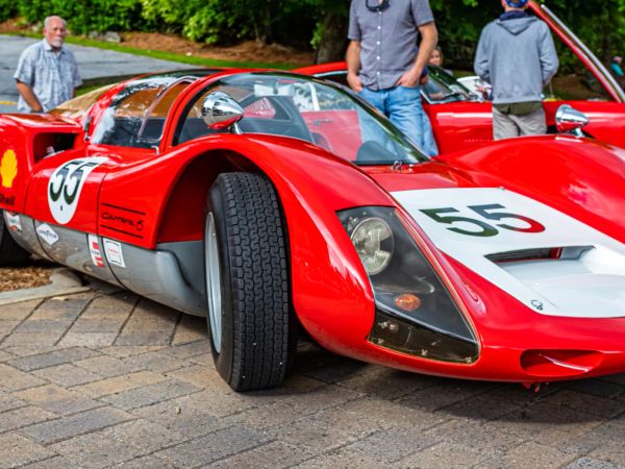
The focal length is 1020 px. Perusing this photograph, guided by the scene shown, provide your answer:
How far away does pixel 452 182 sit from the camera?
13.1 ft

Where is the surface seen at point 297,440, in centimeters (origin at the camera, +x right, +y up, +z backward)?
(-5, -62, -306)

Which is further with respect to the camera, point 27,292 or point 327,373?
point 27,292

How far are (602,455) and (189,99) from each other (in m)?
2.30

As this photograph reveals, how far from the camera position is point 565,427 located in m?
3.22

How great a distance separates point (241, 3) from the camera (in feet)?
50.9

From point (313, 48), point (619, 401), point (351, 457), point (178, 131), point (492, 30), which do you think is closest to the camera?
point (351, 457)

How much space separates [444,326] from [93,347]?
5.39 feet

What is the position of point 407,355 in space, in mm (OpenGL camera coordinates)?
(290, -370, -3094)

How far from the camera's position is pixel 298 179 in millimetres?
3344

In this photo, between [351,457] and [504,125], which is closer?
[351,457]

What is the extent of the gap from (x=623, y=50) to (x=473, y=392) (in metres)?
27.1

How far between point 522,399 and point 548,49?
3353mm

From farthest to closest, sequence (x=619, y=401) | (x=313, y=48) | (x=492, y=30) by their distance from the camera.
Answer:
(x=313, y=48) > (x=492, y=30) > (x=619, y=401)

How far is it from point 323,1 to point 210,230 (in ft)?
30.4

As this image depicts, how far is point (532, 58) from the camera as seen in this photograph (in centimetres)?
625

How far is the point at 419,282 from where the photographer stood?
10.2 feet

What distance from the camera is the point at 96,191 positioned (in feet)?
13.9

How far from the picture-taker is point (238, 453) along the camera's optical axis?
115 inches

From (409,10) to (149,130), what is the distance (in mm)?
2163

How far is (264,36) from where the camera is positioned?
23623 mm

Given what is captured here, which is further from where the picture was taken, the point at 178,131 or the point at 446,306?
the point at 178,131

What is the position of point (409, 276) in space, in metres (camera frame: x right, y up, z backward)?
(0.30, -0.13, -3.14)
